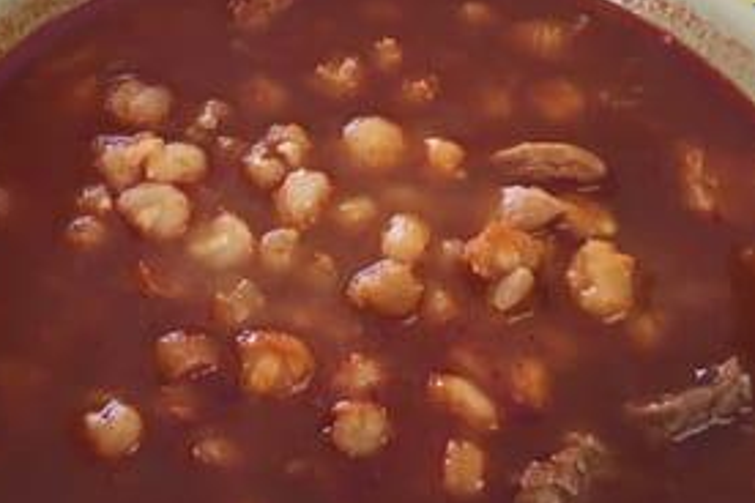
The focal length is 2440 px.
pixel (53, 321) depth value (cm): 48.8
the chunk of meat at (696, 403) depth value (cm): 47.2
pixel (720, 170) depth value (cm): 50.7
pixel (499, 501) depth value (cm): 46.5
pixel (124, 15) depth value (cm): 53.9
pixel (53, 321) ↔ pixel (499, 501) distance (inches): 3.7
